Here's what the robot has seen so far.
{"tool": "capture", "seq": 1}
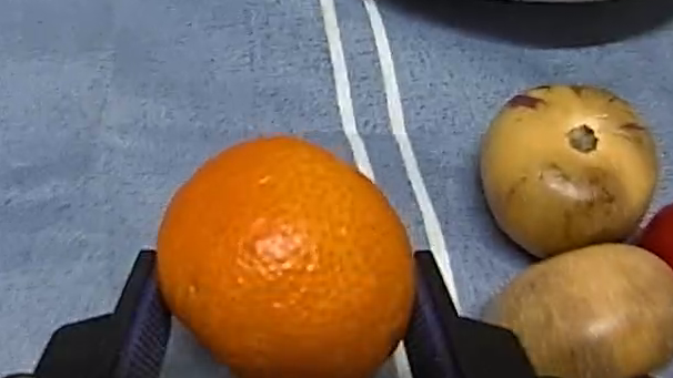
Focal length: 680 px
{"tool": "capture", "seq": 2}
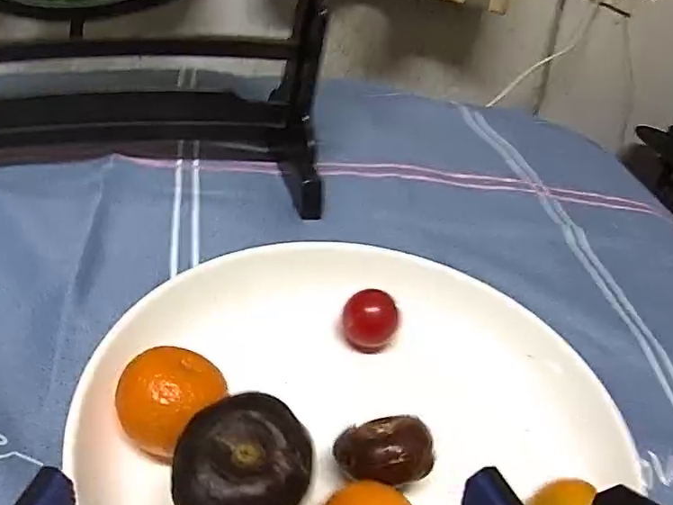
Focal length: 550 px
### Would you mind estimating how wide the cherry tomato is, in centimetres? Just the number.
3

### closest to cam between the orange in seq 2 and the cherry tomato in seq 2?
orange

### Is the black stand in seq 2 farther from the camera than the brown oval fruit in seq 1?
yes

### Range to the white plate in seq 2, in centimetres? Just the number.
26

